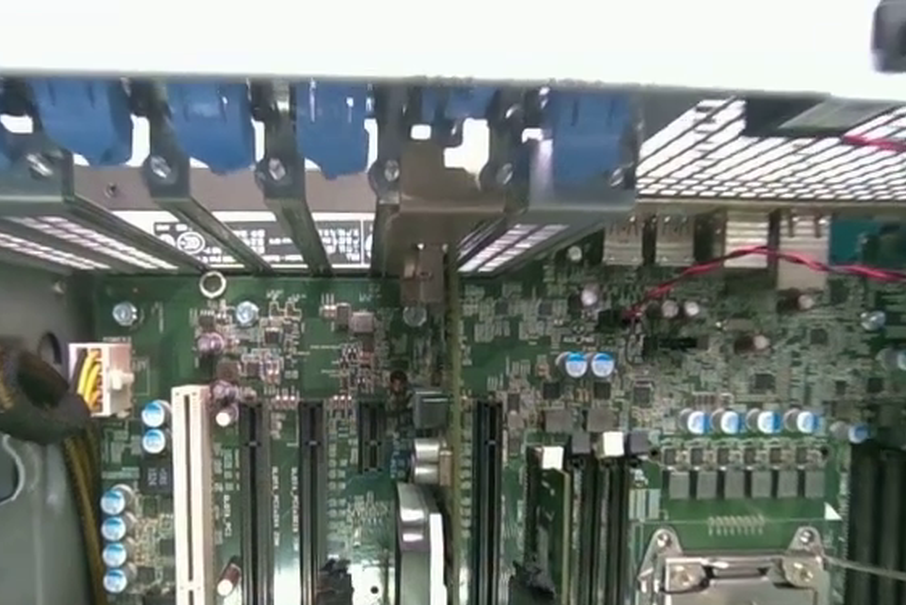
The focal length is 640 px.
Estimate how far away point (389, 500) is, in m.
0.228
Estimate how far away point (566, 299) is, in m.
0.227
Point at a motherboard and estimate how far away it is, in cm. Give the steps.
Location: (640, 428)
Edge pixels: (103, 525), (851, 475)
Apparent span = √((851 − 103)² + (525 − 475)²) = 750 px
Actual span ≈ 27.3 cm
Depth = focal length × actual span ÷ apparent span = 640 × 27.3 ÷ 750 = 23.3 cm
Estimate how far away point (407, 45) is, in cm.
7.2
